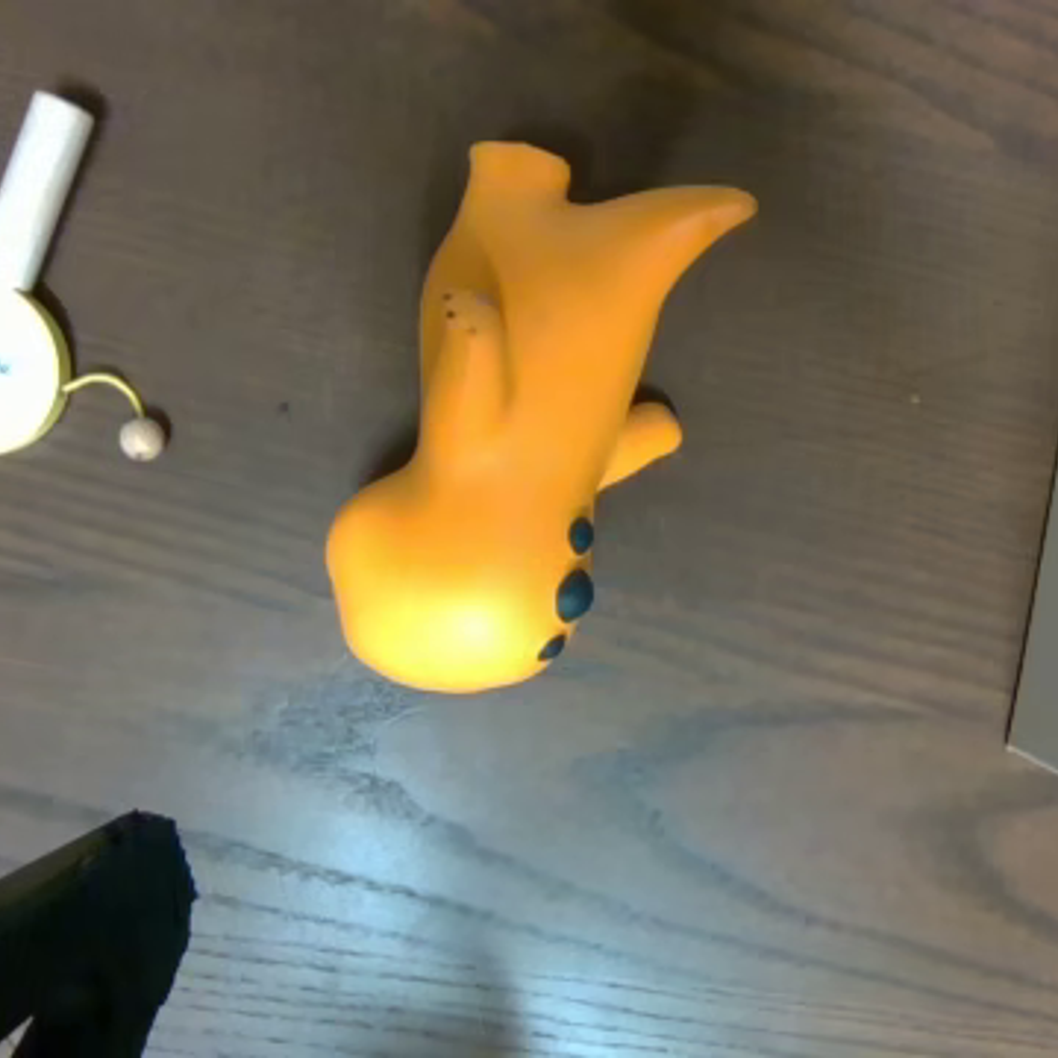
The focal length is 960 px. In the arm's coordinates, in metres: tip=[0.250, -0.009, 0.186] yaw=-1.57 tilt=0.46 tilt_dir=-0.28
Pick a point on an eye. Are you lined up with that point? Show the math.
Eye: pixel (574, 589)
Spot straight below the gripper: (540, 659)
Gap right in the picture ≈ 0.008 m
Gap up in the picture ≈ 0.018 m
Picture right, in the arm's axes = (cos(yaw), sin(yaw)) = (cos(-1.57), sin(-1.57)) = (0.001, -1.000)
Picture up, in the arm's axes = (-sin(yaw), cos(yaw)) = (1.000, 0.001)
Move = gap right × picture right + gap up × picture up = 0.008 × (0.001, -1.000) + 0.018 × (1.000, 0.001) = (0.018, -0.008) m
New position = tip + move = (0.250, -0.009) + (0.018, -0.008) = (0.268, -0.017) m
Distance to move = √(0.018² + (-0.008)²) = 0.01970 m
Lined up (within 0.02 m)? 0.01970 < 0.02, so yes
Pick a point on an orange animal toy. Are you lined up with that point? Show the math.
Orange animal toy: pixel (462, 533)
Spot straight below the gripper: (540, 659)
Gap right in the picture ≈ -0.019 m
Gap up in the picture ≈ 0.031 m
Picture right, in the arm's axes = (cos(yaw), sin(yaw)) = (cos(-1.57), sin(-1.57)) = (0.001, -1.000)
Picture up, in the arm's axes = (-sin(yaw), cos(yaw)) = (1.000, 0.001)
Move = gap right × picture right + gap up × picture up = -0.019 × (0.001, -1.000) + 0.031 × (1.000, 0.001) = (0.031, 0.019) m
New position = tip + move = (0.250, -0.009) + (0.031, 0.019) = (0.281, 0.010) m
Distance to move = √(0.031² + 0.019²) = 0.036 m
Lined up (within 0.02 m)? 0.036 ≥ 0.02, so no
